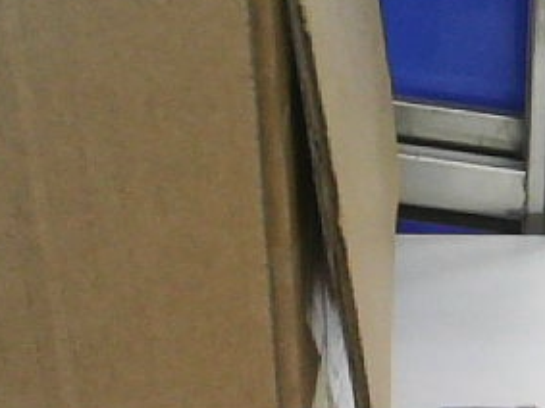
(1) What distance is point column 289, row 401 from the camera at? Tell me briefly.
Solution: Depth: 22.8cm.
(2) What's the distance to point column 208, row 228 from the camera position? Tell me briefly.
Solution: Approximately 21.2cm.
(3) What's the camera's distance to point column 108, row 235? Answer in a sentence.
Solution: Point column 108, row 235 sits about 21.4cm away.
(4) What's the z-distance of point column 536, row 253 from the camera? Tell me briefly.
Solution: Depth: 66.6cm.
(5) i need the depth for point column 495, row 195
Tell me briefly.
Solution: Looks like 72.5cm.
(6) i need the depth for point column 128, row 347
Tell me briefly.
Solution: Somewhere near 22.3cm.
